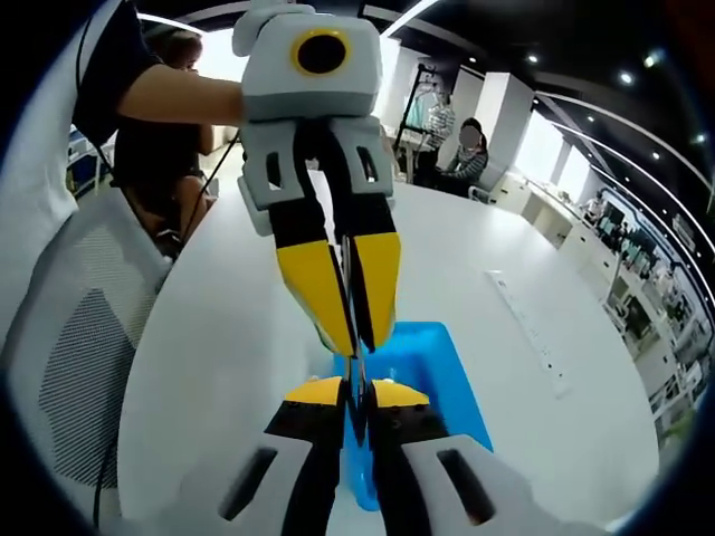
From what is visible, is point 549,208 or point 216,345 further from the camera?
point 549,208

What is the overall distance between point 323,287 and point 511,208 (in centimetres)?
338.4

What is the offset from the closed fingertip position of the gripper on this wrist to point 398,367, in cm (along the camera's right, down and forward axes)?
(4.1, 4.4, 12.4)

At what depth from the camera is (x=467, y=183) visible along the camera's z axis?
190.6cm

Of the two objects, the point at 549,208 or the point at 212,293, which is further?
the point at 549,208

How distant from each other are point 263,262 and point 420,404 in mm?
312

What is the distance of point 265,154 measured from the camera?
0.102 meters

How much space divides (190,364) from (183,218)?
0.762 m

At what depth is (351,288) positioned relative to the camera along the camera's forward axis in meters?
0.100

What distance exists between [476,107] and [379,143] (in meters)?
4.706

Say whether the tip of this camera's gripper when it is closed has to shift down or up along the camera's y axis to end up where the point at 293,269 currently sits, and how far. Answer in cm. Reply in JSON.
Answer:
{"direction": "up", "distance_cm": 6.3}

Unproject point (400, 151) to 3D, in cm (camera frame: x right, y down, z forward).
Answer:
(41.8, -122.2, 210.3)

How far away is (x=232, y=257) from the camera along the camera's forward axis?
12.96 inches

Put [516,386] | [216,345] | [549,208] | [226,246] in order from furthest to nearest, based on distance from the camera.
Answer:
[549,208] → [226,246] → [516,386] → [216,345]

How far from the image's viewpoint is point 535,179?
363.6 centimetres

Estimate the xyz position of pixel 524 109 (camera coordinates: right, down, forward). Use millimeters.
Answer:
(2887, -2855, 2575)

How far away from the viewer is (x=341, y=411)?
0.271 ft

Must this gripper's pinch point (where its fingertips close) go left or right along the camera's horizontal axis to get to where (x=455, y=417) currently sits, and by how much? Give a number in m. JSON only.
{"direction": "right", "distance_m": 0.093}

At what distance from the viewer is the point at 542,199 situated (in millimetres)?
2208

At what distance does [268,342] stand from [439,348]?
189mm

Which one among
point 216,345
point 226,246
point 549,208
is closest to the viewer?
point 216,345

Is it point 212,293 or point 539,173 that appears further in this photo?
point 539,173

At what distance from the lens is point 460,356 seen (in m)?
0.278

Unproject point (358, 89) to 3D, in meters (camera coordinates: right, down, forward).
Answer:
(0.000, -0.101, 0.101)

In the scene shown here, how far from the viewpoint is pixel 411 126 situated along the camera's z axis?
1571 mm

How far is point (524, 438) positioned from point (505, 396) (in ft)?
0.227

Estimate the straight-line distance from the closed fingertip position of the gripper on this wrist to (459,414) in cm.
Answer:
13.8
